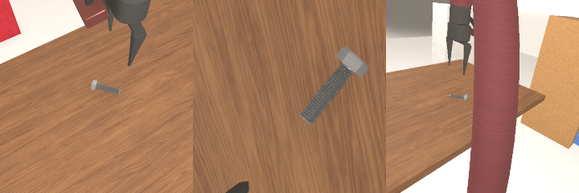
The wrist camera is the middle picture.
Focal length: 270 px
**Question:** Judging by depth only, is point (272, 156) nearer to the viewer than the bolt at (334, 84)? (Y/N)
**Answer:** N

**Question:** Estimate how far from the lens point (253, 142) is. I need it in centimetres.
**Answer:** approximately 28 centimetres

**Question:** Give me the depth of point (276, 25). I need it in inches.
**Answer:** approximately 10 inches

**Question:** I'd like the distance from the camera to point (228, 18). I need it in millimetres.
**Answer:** approximately 271 millimetres

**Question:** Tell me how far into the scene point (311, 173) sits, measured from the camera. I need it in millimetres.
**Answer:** approximately 275 millimetres

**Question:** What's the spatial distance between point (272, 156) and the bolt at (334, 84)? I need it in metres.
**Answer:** approximately 0.10 metres

